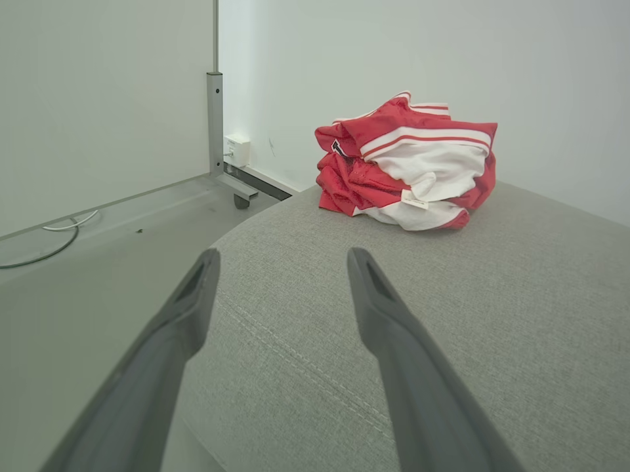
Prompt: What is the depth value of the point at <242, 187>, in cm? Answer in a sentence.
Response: In this image, the depth of the point at <242, 187> is roughly 93.0 cm.

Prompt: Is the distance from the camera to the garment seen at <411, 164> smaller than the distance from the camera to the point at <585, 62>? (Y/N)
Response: Y.

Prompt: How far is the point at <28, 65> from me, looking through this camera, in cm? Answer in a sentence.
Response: From where the picture was taken, the point at <28, 65> is about 47.5 cm away.

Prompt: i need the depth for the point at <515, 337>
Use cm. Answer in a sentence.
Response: The estimated depth of the point at <515, 337> from the camera is 24.6 cm.

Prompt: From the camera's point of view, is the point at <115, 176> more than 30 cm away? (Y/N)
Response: Y.

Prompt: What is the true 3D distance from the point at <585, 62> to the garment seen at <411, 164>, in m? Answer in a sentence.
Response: A straight line from the point at <585, 62> to the garment seen at <411, 164> would be 0.495 m long.

